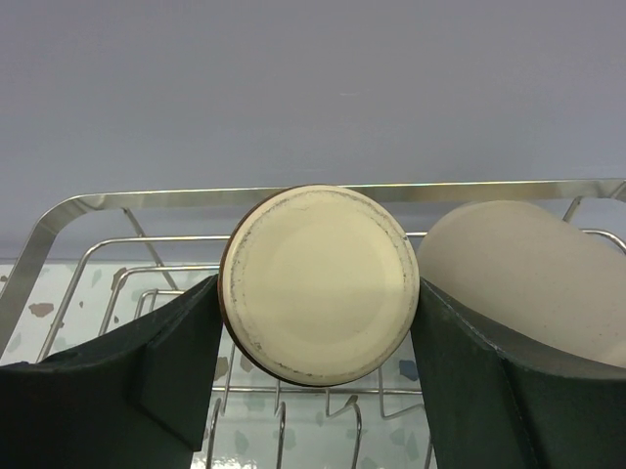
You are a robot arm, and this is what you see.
Q: The point at column 297, row 273 and the point at column 206, row 95: how much farther off is the second one?
A: Approximately 7.0 cm
Q: What's the camera-distance offset of the point at column 531, row 178 beyond the point at column 52, row 364?
A: Approximately 15.9 cm
Q: The point at column 605, row 171 is how far from the camera?
A: Approximately 21.7 cm
Q: Give the 3D distance separating the point at column 281, row 68 and the point at column 52, row 364.
A: Approximately 15.0 cm
Q: What's the z-distance of the point at column 91, row 233 from the camera?
A: Approximately 29.9 cm
